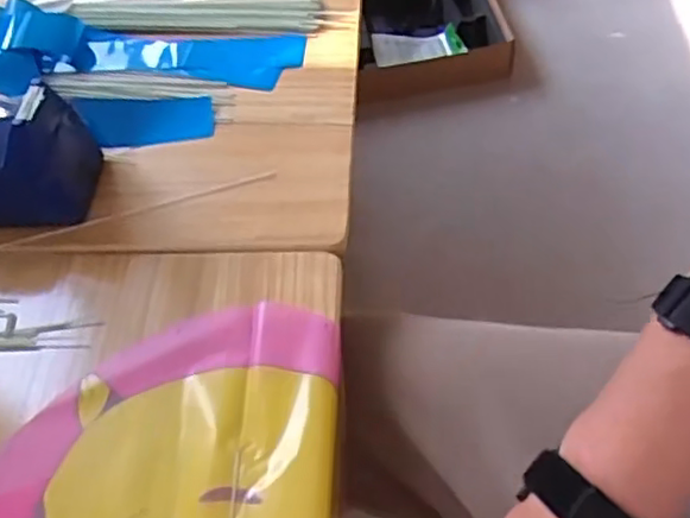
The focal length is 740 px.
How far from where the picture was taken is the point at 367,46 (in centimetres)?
127.9

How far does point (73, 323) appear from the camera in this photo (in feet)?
1.677

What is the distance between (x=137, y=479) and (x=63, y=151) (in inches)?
9.15

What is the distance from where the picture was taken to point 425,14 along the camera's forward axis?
53.92 inches

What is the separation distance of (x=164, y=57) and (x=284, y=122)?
0.465ft

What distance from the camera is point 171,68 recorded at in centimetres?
63.3

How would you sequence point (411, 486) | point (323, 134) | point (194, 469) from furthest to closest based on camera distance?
point (323, 134) > point (411, 486) > point (194, 469)

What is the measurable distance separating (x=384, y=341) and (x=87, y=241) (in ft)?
0.753

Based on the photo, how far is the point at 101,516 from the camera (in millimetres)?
437

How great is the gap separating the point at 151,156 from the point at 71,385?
0.186 metres

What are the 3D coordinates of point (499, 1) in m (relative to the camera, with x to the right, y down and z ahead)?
(0.297, -0.495, 1.379)

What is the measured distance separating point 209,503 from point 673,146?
1018mm

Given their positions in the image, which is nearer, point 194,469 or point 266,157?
point 194,469

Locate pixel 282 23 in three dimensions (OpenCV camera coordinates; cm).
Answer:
(-5.7, -21.2, 64.6)

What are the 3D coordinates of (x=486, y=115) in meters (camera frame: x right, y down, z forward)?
(0.240, -0.245, 1.242)

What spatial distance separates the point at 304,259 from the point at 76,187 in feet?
0.585

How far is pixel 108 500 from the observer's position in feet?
1.446

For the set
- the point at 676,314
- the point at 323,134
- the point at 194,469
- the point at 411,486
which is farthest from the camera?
the point at 323,134

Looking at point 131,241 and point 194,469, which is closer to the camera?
point 194,469

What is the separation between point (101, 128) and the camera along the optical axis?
582 mm

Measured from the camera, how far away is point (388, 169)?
1154mm

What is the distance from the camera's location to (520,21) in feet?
4.530

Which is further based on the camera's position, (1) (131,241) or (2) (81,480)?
(1) (131,241)
